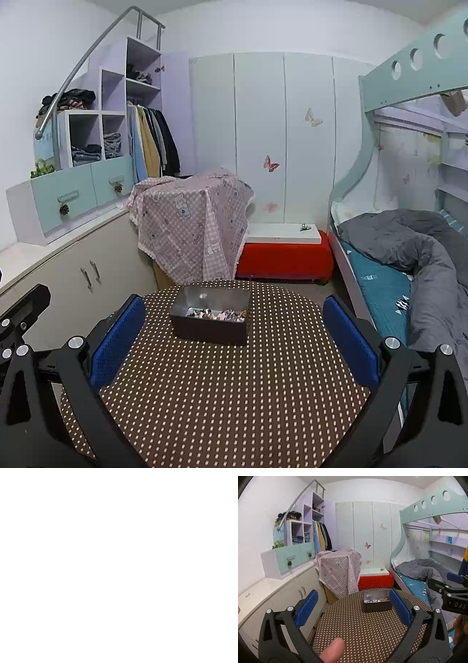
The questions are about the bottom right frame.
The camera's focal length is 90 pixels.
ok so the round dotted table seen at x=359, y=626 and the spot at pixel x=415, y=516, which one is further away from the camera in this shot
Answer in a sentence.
For the round dotted table seen at x=359, y=626 versus the spot at pixel x=415, y=516, the deeper object is the spot at pixel x=415, y=516.
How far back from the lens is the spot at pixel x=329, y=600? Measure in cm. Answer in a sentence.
The distance between the lens and the spot at pixel x=329, y=600 is 135.4 cm.
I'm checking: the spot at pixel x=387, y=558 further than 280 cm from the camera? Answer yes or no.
no
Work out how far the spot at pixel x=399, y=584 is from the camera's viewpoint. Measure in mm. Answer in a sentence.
In camera coordinates, the spot at pixel x=399, y=584 has a depth of 1341 mm.
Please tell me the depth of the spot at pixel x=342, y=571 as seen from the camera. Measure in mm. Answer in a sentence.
Looking through the camera, the spot at pixel x=342, y=571 is about 1158 mm away.
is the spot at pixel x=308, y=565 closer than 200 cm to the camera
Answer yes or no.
yes
